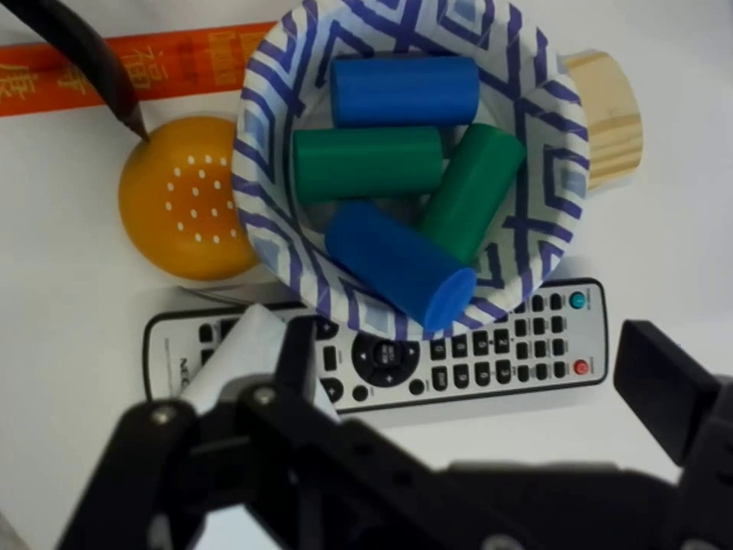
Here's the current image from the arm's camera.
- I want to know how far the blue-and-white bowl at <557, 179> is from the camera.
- 22.7 cm.
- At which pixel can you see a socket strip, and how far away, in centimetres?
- Socket strip not visible.
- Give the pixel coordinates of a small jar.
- Not in this picture.
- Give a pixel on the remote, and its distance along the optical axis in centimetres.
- <401, 359>, 24.9 cm
